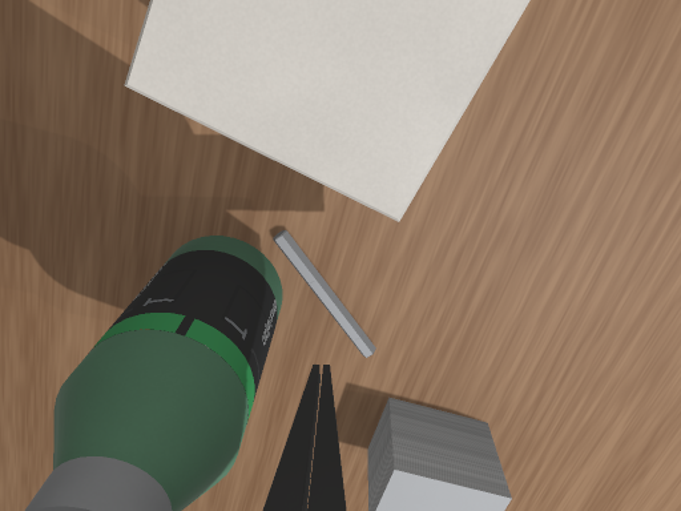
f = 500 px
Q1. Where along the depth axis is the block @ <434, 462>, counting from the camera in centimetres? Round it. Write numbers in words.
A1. Twenty-one centimetres

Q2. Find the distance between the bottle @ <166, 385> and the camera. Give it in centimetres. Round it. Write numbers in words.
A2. Thirteen centimetres

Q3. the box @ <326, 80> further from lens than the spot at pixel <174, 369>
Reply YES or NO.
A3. NO

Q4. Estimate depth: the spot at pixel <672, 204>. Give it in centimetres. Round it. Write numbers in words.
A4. Nineteen centimetres

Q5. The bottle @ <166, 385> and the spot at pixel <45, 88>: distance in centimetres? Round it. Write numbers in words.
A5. Thirteen centimetres

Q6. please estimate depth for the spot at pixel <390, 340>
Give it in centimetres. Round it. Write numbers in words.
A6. Twenty-two centimetres

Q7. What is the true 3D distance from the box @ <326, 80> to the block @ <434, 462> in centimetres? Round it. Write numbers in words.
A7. Sixteen centimetres

